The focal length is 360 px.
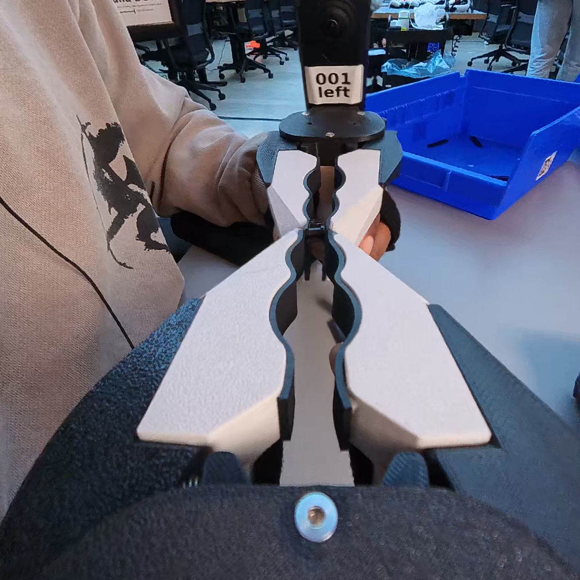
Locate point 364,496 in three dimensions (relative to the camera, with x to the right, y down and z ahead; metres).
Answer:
(0.011, 0.029, 0.053)

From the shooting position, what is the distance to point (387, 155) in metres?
0.207

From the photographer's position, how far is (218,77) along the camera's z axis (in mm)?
4124

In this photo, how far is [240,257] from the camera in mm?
344

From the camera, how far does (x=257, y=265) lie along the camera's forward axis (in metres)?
0.111

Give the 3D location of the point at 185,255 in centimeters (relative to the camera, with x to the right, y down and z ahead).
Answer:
(-10.2, -3.7, 36.5)

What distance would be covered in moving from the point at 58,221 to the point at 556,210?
19.31 inches

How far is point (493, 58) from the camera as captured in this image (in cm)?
438.7

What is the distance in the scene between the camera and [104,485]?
0.061 metres

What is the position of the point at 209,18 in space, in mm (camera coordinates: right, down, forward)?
(-926, -3203, 4062)

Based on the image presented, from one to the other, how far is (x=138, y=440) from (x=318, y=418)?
17.5cm

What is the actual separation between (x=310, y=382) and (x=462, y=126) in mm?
586

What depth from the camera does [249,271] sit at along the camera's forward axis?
108 mm

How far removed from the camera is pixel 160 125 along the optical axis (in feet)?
1.172

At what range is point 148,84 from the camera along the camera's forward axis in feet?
1.139

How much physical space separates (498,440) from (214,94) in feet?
13.626
